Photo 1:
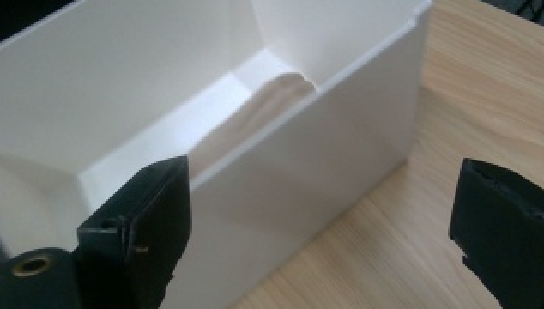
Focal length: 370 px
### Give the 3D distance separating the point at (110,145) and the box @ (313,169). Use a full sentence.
Going straight from the point at (110,145) to the box @ (313,169) covers 9.6 inches.

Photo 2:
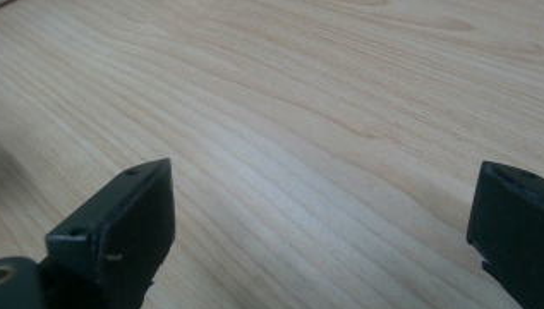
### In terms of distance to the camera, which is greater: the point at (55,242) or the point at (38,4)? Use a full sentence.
Of the point at (55,242) and the point at (38,4), the camera is farther from the point at (38,4).

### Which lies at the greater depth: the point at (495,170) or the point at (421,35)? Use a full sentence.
Between the point at (495,170) and the point at (421,35), the one lying at greater depth is the point at (421,35).

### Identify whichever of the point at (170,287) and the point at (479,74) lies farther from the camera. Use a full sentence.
Of the two, the point at (170,287) and the point at (479,74), the farther is the point at (479,74).

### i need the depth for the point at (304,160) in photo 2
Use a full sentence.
Seen from the camera, the point at (304,160) in photo 2 lies at a depth of 5.9 inches.

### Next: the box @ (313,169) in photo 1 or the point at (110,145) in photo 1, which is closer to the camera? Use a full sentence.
Comparing how far the box @ (313,169) in photo 1 and the point at (110,145) in photo 1 are from the camera, the nearer is the box @ (313,169) in photo 1.

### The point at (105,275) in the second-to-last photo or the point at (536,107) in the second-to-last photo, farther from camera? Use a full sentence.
As for the point at (105,275) in the second-to-last photo and the point at (536,107) in the second-to-last photo, the farther away is the point at (536,107) in the second-to-last photo.

